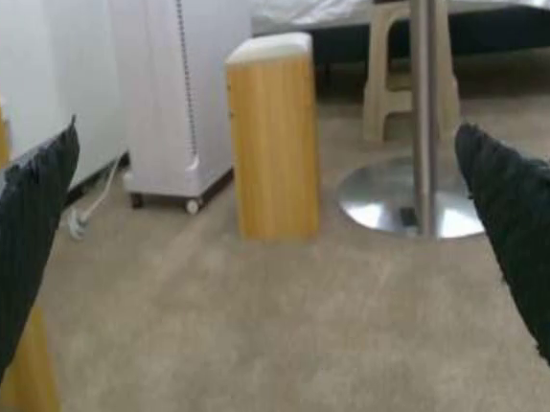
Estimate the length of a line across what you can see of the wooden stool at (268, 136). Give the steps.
Actual size: about 22.6 cm
Edge pixels: (233, 139), (316, 134)
Apparent size = sqrt((316 - 233)^2 + (139 - 134)^2) = 83 px
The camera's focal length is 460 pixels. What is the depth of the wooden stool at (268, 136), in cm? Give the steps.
Depth = focal length * actual size / apparent size = 460 * 22.6 / 83 = 125.3 cm
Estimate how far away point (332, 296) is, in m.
1.029
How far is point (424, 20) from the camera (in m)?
1.252
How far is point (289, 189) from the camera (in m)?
1.268
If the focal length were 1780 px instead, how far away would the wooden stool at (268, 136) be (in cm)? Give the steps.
Depth = focal length * actual size / apparent size = 1780 * 22.6 / 83 = 484.7 cm
